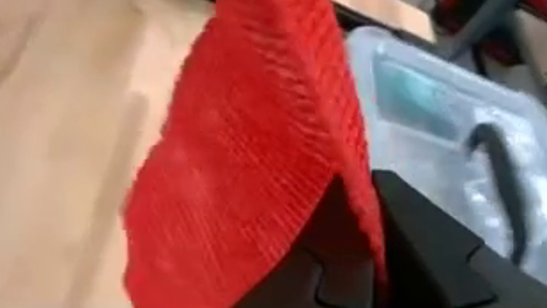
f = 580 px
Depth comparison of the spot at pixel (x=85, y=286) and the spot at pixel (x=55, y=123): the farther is the spot at pixel (x=55, y=123).
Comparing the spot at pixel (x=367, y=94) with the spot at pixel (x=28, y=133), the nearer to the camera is the spot at pixel (x=367, y=94).
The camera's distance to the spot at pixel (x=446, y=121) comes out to 0.391 metres.
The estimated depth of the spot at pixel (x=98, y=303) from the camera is 0.364 metres.
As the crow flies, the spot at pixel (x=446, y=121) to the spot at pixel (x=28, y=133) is 0.294 metres.
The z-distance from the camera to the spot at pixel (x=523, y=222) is 0.296 metres.
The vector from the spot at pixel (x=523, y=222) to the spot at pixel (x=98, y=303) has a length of 0.254 metres.
